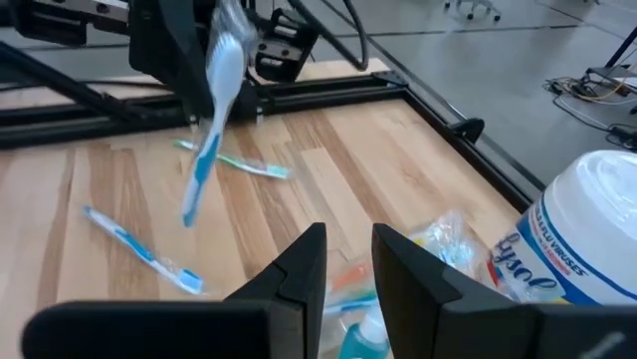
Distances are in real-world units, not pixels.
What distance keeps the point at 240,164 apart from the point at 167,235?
0.146 m

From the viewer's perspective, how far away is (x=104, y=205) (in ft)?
1.296

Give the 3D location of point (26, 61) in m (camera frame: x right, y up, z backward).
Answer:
(-0.349, 0.144, -0.385)

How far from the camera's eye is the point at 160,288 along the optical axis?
0.333 meters

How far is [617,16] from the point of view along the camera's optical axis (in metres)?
4.788

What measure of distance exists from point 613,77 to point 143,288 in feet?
13.412

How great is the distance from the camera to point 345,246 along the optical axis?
39.9cm

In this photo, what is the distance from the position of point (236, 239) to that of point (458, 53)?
137.61 inches

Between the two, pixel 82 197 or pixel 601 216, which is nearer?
pixel 601 216

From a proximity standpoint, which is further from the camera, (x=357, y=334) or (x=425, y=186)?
(x=425, y=186)

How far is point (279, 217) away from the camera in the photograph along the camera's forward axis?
41.8 centimetres

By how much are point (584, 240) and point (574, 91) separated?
3.578 metres

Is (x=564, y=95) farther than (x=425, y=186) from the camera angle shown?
Yes

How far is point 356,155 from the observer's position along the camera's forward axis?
1.728ft

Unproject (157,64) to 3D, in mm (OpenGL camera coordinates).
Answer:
(-99, 72, -198)

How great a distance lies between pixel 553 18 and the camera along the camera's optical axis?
14.672ft

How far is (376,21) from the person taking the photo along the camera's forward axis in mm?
3605
